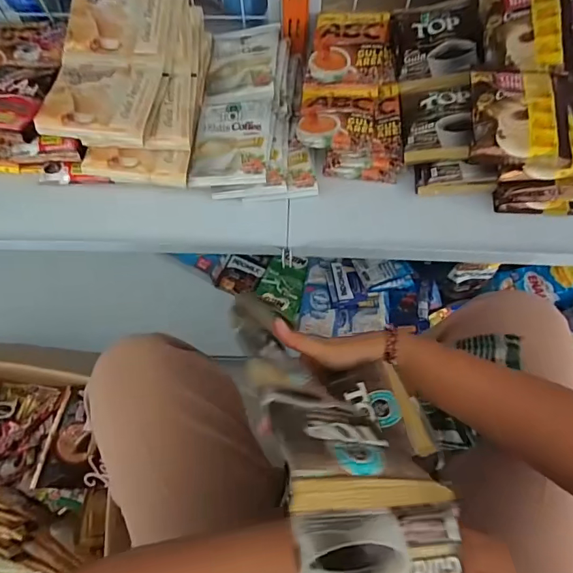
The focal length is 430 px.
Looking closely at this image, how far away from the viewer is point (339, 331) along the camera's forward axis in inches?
31.88

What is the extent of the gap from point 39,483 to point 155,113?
0.53 m

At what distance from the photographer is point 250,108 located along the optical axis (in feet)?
1.54

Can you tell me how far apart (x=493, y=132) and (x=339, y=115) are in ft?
0.50

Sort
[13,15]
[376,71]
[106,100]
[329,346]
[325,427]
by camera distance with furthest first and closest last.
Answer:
[13,15] > [376,71] > [106,100] > [329,346] > [325,427]

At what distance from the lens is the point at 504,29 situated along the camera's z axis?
45.1 cm

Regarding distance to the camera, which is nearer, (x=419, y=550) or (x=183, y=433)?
(x=419, y=550)

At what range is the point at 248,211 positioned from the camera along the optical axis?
71.5 cm

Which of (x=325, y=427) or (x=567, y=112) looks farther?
(x=567, y=112)

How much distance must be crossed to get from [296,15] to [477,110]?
24.3 cm

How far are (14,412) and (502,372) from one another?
2.733 feet

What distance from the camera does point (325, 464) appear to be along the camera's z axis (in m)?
0.23

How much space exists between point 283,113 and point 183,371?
12.42 inches

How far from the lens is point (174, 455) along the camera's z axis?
455mm

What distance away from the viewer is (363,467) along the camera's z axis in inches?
9.16

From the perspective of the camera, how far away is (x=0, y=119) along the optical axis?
1.499ft

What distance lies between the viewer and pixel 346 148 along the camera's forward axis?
441 millimetres

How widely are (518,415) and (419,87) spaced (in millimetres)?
358

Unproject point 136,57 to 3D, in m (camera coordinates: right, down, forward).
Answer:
(-0.164, -0.250, 0.466)

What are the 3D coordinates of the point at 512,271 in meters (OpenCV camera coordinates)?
(0.415, -0.028, 0.782)

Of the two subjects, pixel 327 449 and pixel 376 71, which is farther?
pixel 376 71

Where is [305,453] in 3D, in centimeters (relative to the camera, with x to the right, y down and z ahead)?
(1.0, 9.1, 23.2)

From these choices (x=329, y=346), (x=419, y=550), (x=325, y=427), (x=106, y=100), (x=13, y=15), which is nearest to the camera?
(x=419, y=550)
